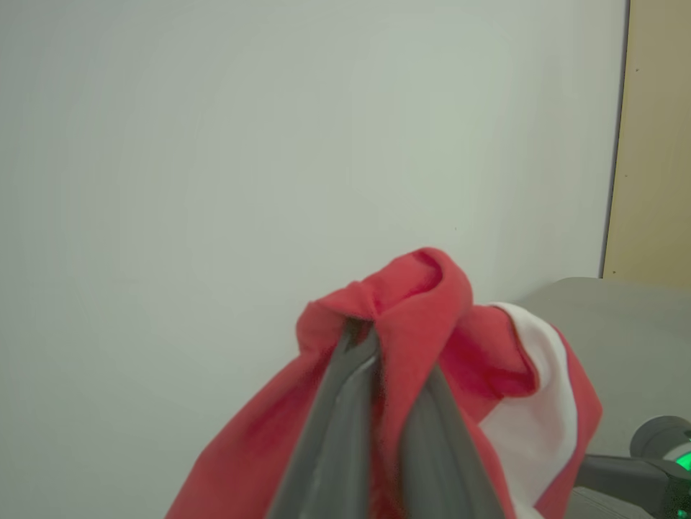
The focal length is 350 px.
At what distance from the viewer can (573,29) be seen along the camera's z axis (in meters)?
1.043

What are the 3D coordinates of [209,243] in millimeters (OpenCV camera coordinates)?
(-180, -21, 499)

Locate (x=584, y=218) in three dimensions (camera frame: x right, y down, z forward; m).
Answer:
(0.984, -0.169, 1.353)

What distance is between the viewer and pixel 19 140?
37.2cm

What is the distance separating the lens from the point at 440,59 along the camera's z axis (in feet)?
2.344

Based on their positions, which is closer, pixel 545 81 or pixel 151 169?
pixel 151 169

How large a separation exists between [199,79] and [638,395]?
80.1cm

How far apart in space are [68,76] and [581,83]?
1.456 m

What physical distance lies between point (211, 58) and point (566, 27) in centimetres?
114.4

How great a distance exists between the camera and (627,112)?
143.2 centimetres

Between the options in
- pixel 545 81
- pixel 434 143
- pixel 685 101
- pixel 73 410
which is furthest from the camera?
pixel 685 101

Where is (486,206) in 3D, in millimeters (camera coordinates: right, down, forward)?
(368, -137, 891)

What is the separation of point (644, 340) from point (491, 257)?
0.393 metres

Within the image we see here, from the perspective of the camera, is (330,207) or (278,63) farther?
(330,207)

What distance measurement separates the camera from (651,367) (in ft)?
1.945

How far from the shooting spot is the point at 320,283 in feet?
2.020

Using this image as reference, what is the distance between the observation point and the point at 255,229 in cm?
53.5

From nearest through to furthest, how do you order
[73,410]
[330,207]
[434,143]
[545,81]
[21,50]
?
[21,50] < [73,410] < [330,207] < [434,143] < [545,81]

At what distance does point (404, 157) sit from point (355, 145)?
0.122m

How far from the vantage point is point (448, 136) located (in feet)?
2.496

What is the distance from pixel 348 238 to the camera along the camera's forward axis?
2.100 ft

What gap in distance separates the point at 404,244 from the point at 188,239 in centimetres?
40.0

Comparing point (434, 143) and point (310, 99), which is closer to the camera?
point (310, 99)
